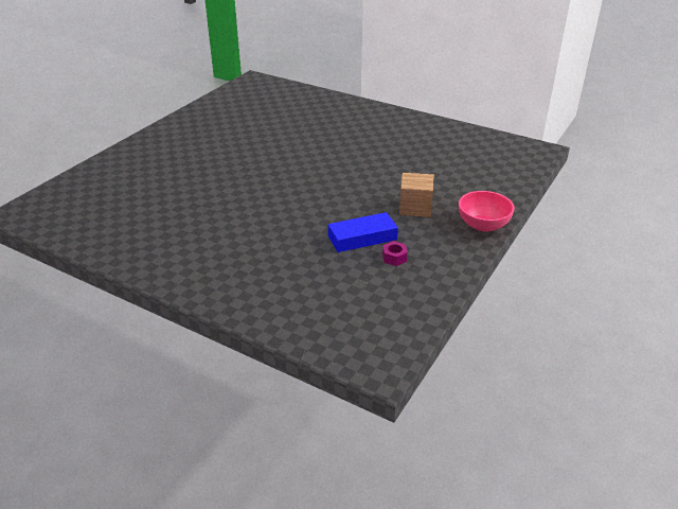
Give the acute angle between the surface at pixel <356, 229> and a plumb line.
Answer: 89°
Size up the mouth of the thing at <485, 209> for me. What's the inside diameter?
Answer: 0.08m
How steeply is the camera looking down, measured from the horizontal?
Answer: 37°
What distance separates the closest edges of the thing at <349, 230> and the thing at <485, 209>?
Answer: 0.10m
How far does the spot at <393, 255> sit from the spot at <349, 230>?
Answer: 0.08m
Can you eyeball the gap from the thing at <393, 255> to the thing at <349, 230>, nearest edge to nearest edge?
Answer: 0.02m
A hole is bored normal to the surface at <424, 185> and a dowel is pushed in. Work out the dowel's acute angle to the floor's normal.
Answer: 2°
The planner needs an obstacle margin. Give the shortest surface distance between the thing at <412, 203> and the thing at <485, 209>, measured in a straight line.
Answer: 0.04m
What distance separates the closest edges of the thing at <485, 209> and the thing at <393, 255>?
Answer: 0.10m
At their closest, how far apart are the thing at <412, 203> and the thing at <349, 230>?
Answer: 0.03m
